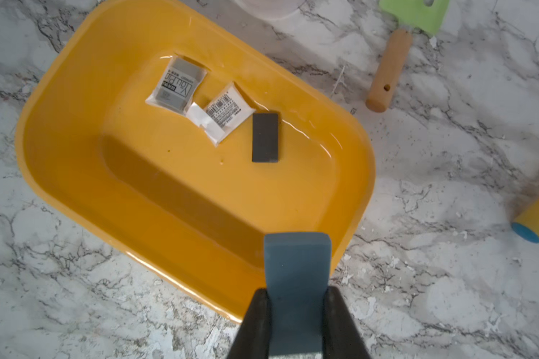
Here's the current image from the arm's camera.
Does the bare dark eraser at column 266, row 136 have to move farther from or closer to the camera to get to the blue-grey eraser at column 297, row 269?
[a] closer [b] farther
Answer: a
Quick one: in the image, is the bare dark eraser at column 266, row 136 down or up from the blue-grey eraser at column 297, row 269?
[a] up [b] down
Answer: a
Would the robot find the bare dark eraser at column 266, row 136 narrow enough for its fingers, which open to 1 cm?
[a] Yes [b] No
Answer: b
